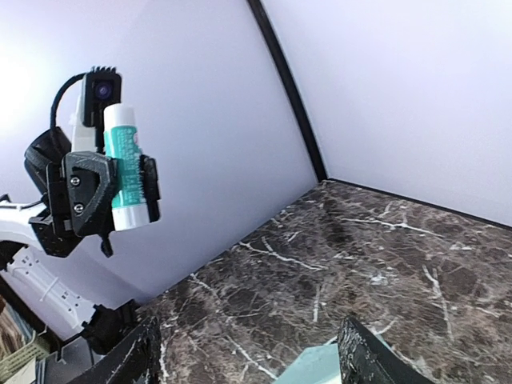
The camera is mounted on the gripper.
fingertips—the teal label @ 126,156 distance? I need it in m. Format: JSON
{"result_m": 0.122}
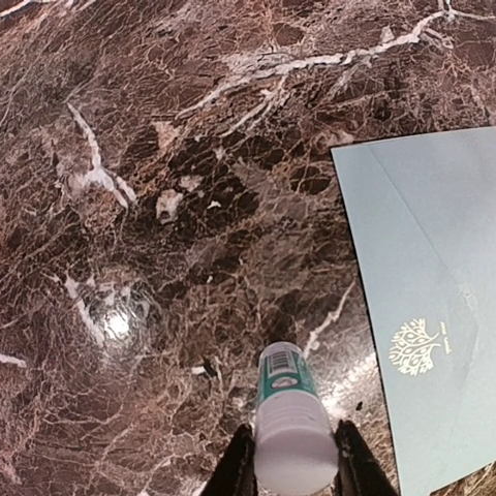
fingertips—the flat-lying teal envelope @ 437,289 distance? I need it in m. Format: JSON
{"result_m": 0.120}
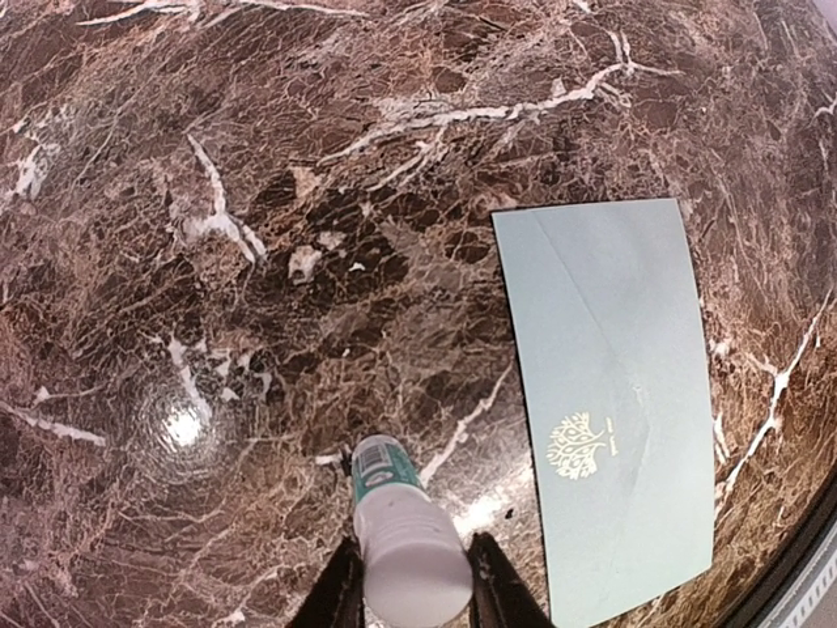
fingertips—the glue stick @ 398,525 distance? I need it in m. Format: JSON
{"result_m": 0.010}
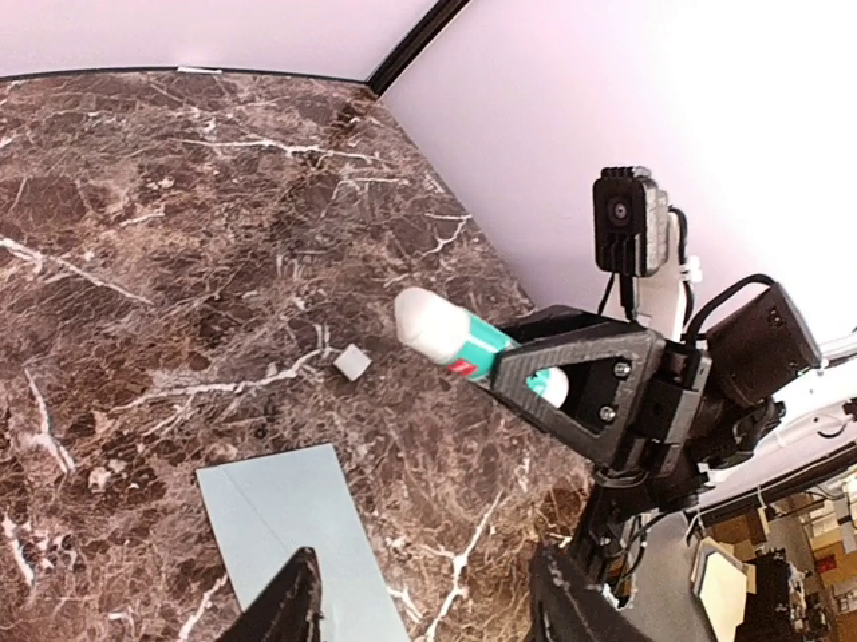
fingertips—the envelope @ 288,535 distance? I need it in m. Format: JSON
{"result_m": 0.226}
